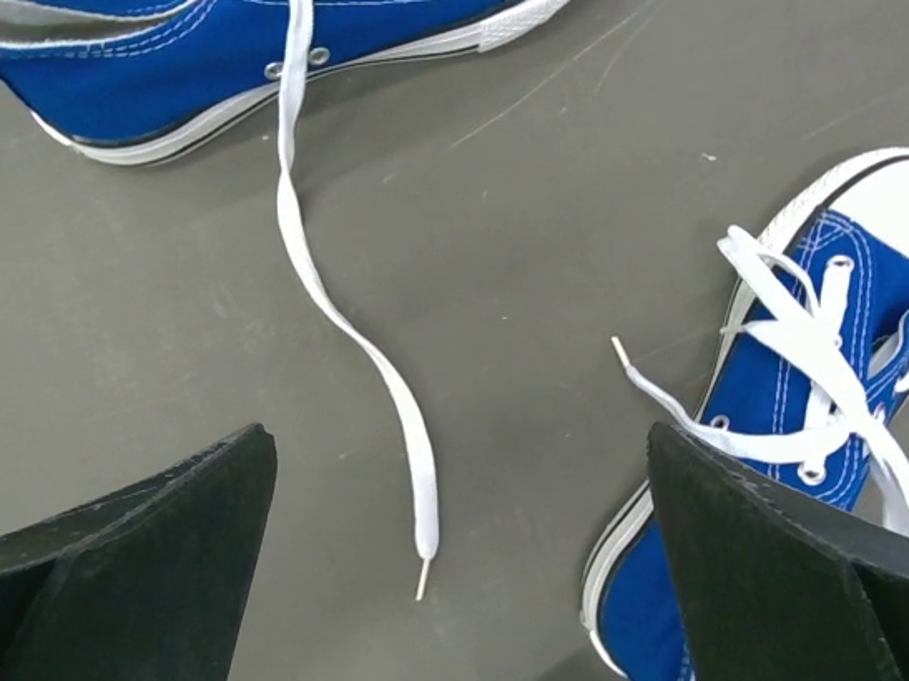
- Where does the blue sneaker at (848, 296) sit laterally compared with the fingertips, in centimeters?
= 14.8 right
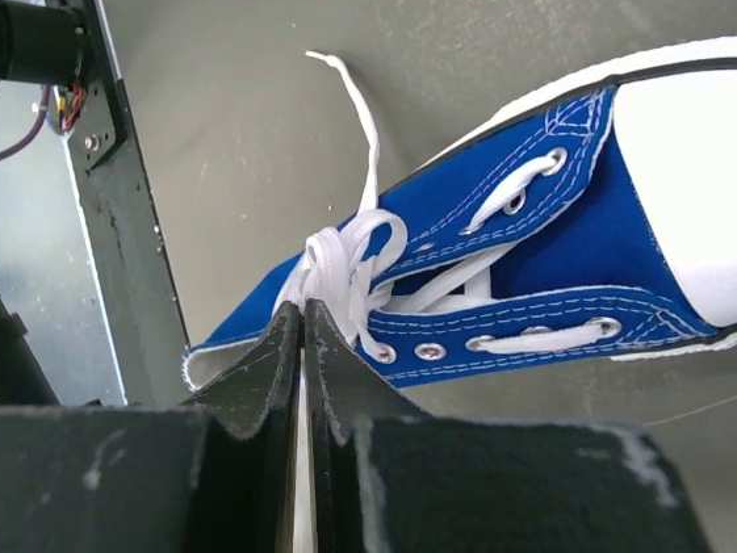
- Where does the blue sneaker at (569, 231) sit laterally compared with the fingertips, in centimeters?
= 7.9 right
